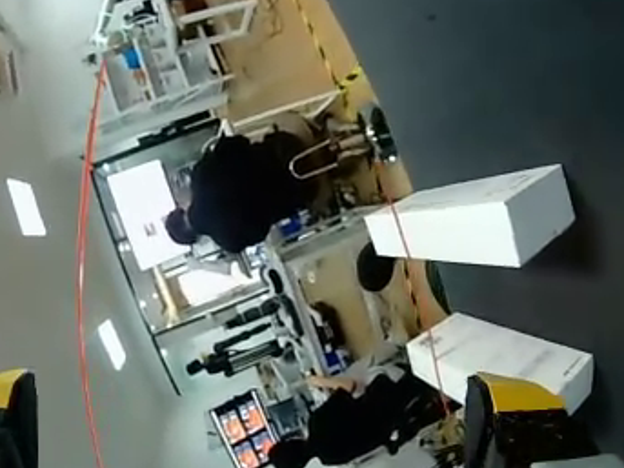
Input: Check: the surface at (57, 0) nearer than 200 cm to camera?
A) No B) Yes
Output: A
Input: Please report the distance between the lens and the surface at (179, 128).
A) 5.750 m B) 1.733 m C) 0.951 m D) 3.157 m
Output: A
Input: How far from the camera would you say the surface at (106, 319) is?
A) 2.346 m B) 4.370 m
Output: B
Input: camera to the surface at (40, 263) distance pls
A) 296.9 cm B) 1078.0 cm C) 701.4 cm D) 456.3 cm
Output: A
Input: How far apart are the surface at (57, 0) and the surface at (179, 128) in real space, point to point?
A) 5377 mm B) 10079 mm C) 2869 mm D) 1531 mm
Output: C
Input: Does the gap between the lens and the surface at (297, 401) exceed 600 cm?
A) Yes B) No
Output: B
